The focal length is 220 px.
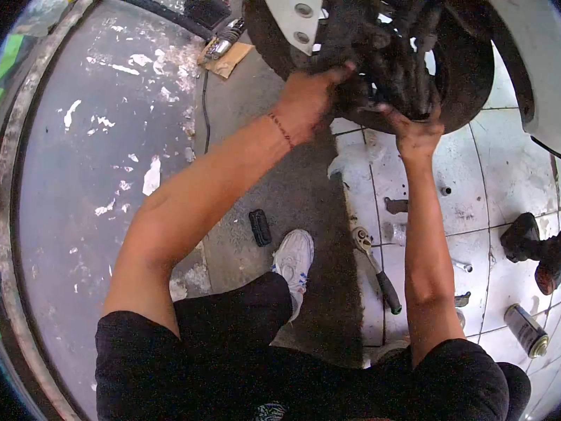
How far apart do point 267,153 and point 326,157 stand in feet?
1.17

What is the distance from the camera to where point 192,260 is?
74.3 cm

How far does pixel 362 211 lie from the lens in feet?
1.68

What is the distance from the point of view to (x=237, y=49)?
2.347 feet

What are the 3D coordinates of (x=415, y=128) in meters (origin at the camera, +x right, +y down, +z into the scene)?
(0.189, -0.115, 0.244)

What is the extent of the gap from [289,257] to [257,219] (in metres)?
0.16

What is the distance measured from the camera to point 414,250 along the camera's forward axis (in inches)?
11.53

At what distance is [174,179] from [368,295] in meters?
0.51

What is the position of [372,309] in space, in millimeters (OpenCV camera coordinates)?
(241, 263, 493)

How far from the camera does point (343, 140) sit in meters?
0.53

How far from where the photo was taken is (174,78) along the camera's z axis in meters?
0.75

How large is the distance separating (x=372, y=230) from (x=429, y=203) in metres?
0.23

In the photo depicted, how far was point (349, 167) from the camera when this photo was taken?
52.7 centimetres

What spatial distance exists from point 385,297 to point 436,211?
0.956 ft

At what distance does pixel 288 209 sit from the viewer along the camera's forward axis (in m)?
0.61

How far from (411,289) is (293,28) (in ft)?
1.34

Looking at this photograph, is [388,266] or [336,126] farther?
[336,126]

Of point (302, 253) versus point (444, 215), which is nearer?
point (444, 215)

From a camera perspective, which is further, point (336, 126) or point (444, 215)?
point (336, 126)

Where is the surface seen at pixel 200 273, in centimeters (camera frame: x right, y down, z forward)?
(-30.7, 24.1, 76.6)

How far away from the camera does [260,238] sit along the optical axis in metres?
0.65
